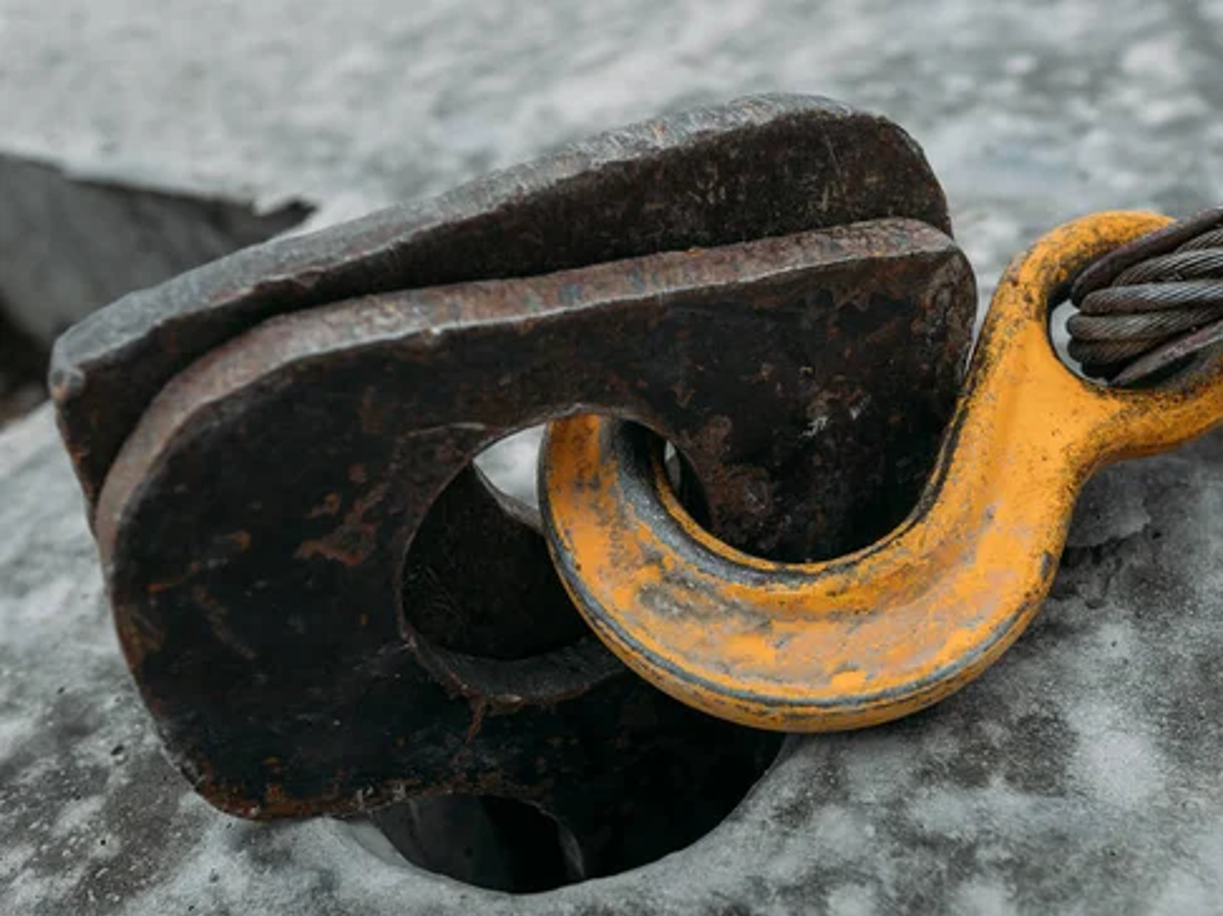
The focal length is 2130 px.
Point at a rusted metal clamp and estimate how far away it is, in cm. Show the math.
Position in the image: (476, 340)
Endpoints: (122, 642), (944, 212)
Apparent span = sqrt((944 - 122)^2 + (642 - 212)^2) = 928 px
Real span: about 27.0 cm
Distance from the camera = focal length * real span / apparent span = 2130 * 27.0 / 928 = 62.0 cm
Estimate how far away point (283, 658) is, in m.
0.623
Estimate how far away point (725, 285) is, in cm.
62.1
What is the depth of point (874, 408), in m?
0.683
